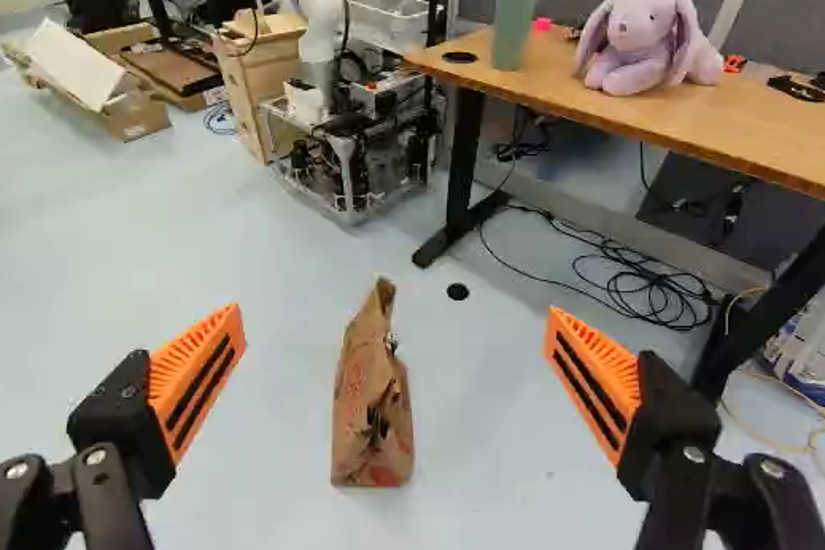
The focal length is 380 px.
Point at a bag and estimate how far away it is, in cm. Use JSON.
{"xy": [372, 399], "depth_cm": 69.8}
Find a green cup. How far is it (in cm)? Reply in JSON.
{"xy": [512, 19], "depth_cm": 82.8}
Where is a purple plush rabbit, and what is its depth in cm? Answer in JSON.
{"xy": [646, 40], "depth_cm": 70.5}
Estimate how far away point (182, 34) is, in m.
3.345
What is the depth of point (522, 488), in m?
0.846
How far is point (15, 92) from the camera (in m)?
2.609
